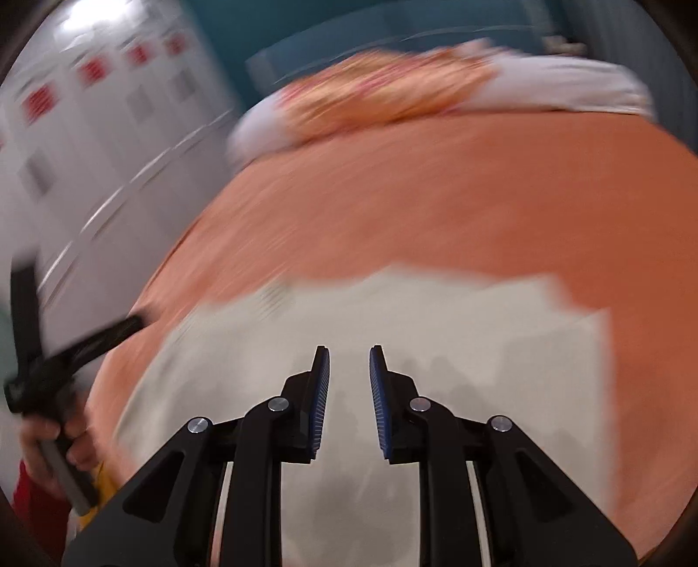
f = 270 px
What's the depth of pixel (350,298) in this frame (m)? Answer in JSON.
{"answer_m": 0.279}
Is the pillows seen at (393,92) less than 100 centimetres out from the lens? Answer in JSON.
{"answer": true}
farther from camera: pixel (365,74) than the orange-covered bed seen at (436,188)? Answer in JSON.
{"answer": true}
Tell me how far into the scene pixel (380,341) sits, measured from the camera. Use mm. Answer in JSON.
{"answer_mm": 229}
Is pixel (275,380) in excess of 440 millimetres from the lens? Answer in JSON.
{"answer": false}
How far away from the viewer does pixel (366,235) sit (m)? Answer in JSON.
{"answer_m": 0.360}
